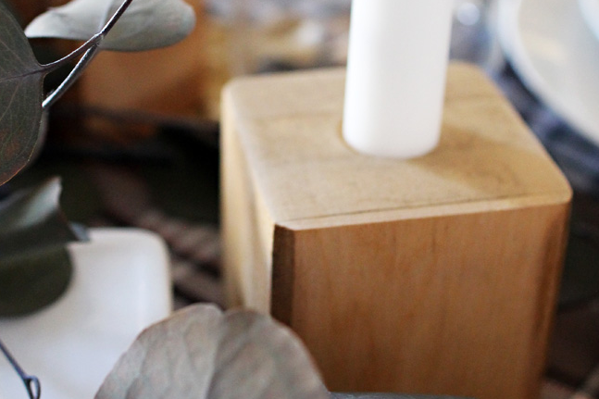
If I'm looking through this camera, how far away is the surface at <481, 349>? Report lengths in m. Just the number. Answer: 0.391
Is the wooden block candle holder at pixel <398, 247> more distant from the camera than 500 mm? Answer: no
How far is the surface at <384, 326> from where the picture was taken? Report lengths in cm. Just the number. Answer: 37.8
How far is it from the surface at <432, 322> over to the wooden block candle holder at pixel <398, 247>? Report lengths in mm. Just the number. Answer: 28
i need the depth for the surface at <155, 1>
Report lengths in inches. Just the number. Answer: 14.3
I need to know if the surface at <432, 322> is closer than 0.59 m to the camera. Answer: yes
